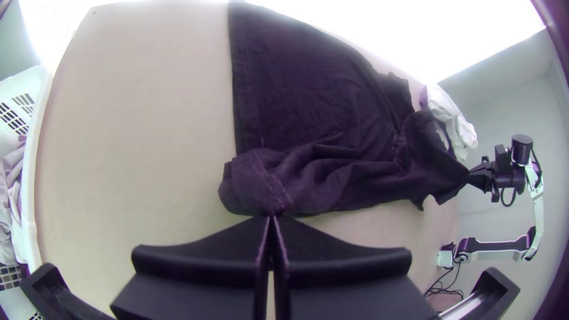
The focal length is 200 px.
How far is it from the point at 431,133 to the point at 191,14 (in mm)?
576

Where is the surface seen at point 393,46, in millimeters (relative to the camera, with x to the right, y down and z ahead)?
(491, -469, 606)

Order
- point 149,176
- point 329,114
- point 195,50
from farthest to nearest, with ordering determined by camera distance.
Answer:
point 329,114
point 195,50
point 149,176

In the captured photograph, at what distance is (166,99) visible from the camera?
230mm

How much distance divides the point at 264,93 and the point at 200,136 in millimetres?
115

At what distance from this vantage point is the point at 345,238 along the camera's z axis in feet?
0.982

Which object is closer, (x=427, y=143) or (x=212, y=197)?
(x=212, y=197)

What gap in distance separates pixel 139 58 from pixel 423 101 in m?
0.810

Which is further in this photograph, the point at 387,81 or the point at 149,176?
the point at 387,81

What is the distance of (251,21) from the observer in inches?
12.50

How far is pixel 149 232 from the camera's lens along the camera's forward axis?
0.191 m

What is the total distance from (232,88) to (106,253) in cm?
27.3

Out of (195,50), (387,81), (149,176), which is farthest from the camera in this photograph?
(387,81)

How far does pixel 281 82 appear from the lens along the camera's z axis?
0.308 metres

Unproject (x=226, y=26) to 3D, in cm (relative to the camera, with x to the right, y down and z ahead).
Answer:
(-7.5, -23.9, 29.2)

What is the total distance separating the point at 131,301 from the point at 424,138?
0.547 metres

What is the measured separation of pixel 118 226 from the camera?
17.7 centimetres

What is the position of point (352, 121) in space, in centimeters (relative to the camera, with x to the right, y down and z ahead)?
(15.4, -7.9, 35.3)

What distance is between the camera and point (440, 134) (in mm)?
542

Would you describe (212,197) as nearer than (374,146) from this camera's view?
Yes

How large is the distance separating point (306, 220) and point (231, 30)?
13.01 inches

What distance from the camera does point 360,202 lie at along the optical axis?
322mm

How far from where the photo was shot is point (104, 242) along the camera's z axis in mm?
164
